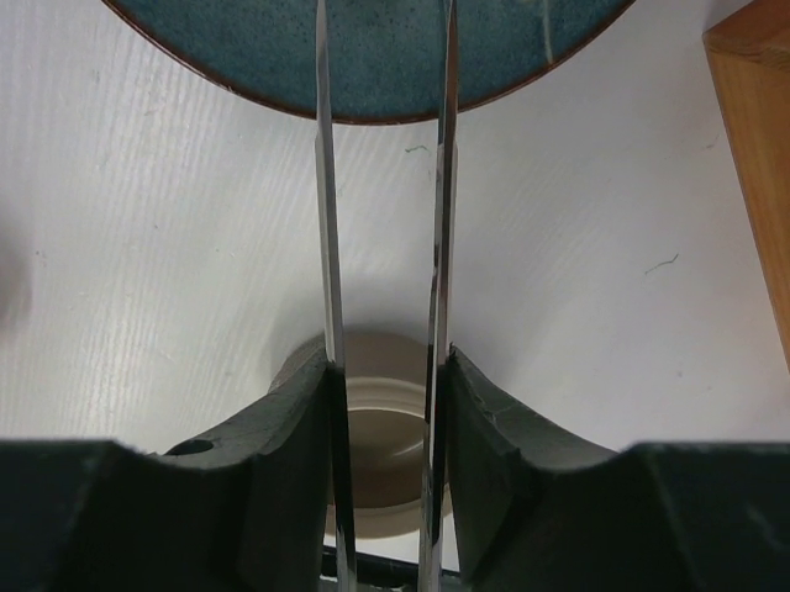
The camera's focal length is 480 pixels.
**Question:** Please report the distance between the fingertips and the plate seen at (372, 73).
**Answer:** ~93 mm

